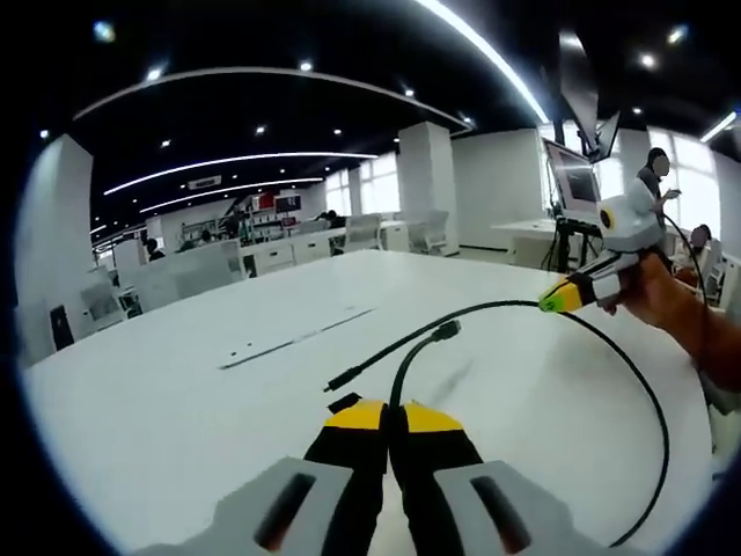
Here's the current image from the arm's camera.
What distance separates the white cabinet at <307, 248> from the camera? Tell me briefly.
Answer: 2378 millimeters from the camera.
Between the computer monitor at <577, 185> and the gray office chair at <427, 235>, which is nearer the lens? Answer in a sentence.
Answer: The computer monitor is nearer the lens.
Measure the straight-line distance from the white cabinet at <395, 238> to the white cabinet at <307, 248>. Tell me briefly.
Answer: Close to 1221 millimeters.
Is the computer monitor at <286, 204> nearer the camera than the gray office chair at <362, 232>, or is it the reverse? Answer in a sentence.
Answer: The gray office chair is closer to the camera.
